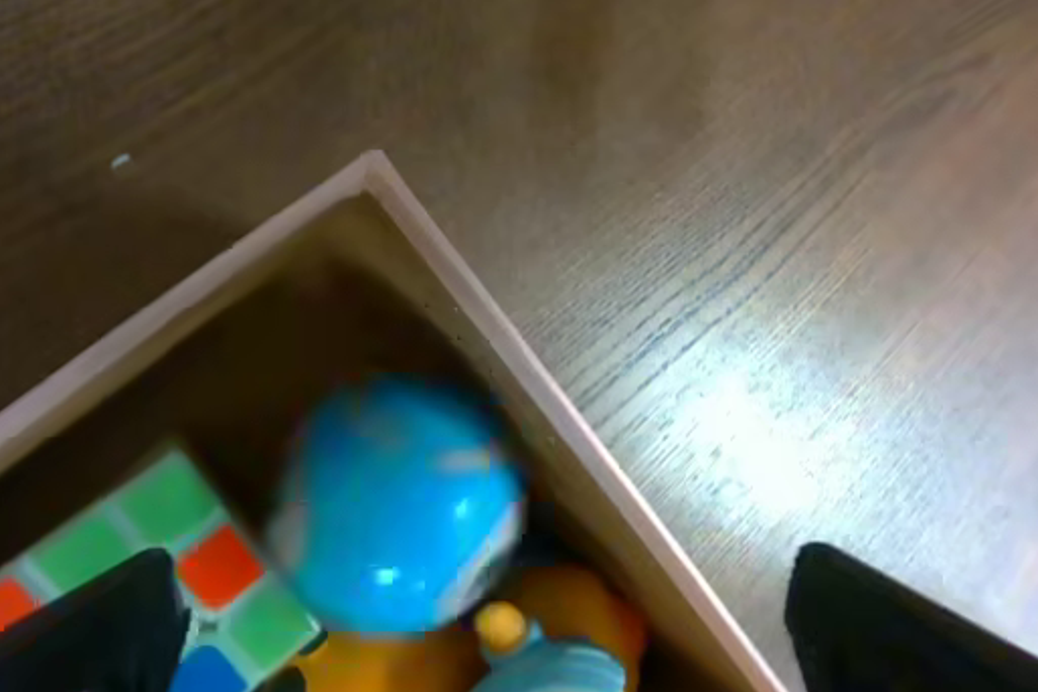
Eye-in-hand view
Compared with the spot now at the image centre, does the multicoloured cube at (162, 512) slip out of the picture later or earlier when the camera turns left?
later
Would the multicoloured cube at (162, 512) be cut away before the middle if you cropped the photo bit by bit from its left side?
yes
